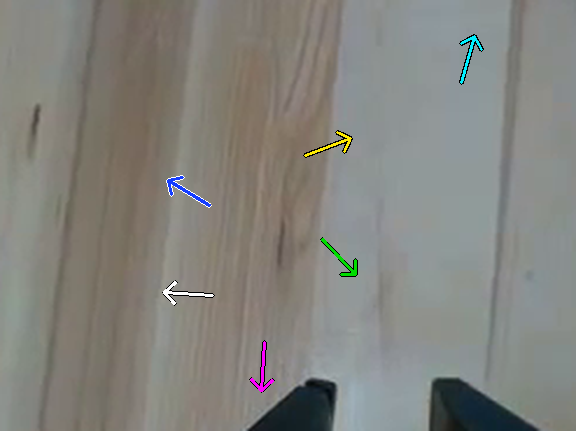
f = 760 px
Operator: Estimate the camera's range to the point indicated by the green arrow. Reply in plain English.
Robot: The camera sees the point indicated by the green arrow at a depth of 19 centimetres.
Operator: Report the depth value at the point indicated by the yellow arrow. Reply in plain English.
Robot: Relative to the camera, the point indicated by the yellow arrow sits at a depth of 20 centimetres.
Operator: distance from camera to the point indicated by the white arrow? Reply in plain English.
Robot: Relative to the camera, the point indicated by the white arrow sits at a depth of 20 centimetres.
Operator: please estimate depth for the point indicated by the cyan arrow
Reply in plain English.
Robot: The point indicated by the cyan arrow sits 19 centimetres from the camera.
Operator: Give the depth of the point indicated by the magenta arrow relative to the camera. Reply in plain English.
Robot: The point indicated by the magenta arrow appears at a camera distance of 19 centimetres.
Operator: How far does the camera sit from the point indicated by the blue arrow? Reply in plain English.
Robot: The point indicated by the blue arrow appears at a camera distance of 21 centimetres.
